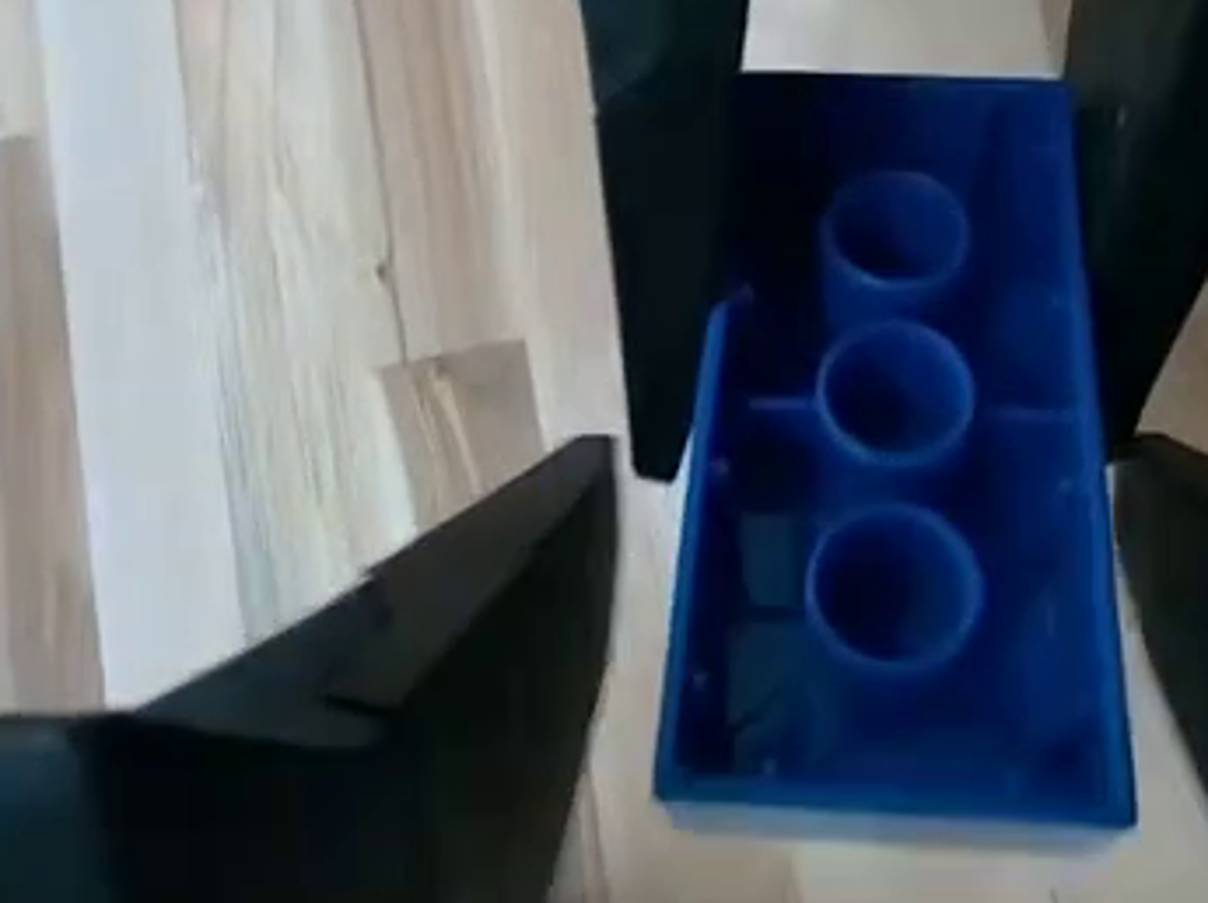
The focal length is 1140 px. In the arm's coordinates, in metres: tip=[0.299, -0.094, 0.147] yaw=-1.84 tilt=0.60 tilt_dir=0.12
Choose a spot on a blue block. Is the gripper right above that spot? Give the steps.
Blue block: at (891, 495)
Where the gripper would land: (864, 491)
Offset right in the image ≈ 0.006 m
Offset up in the image ≈ -0.002 m
Image right, in the arm's axes = (cos(yaw), sin(yaw)) = (cos(-1.84), sin(-1.84)) = (-0.266, -0.964)
Image up, in the arm's axes = (-sin(yaw), cos(yaw)) = (0.964, -0.266)
Move = offset right × image right + offset up × image up = 0.006 × (-0.266, -0.964) + (-0.002) × (0.964, -0.266) = (-0.004, -0.005) m
Target = tip + move = (0.299, -0.094) + (-0.004, -0.005) = (0.295, -0.099) m
Distance to move = √((-0.004)² + (-0.005)²) = 0.006 m
Lined up (within 0.02 m)? 0.006 < 0.02, so yes
